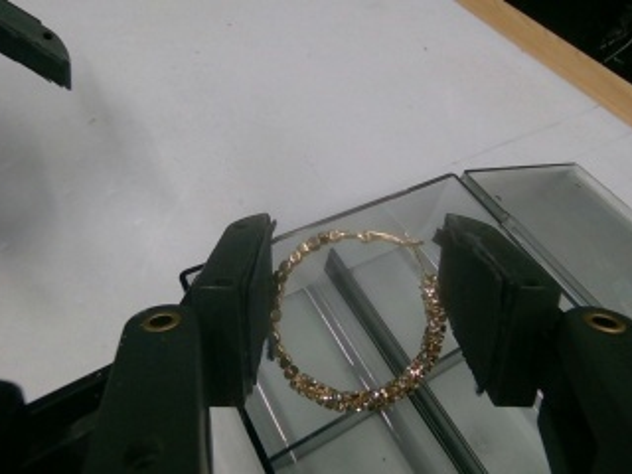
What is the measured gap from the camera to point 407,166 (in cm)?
25.1

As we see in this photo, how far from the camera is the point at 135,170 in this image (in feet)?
0.74

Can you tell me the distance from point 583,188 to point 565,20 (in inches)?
51.51

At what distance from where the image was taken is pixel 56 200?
209mm

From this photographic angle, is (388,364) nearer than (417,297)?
Yes

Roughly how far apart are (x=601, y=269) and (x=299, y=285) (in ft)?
0.52

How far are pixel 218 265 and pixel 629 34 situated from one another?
73.67 inches

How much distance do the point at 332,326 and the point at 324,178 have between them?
0.09 m

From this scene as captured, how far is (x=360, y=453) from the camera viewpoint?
155mm

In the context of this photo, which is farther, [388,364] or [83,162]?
[83,162]

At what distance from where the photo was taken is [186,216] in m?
0.21

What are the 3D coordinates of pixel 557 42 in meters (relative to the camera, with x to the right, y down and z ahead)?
(0.236, -0.189, 0.410)

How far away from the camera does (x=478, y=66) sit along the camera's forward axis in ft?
1.08

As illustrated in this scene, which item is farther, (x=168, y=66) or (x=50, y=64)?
(x=168, y=66)

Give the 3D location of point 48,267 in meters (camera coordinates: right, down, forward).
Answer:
(-0.116, 0.013, 0.187)

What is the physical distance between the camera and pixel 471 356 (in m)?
0.09

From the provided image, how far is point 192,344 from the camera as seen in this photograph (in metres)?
0.06
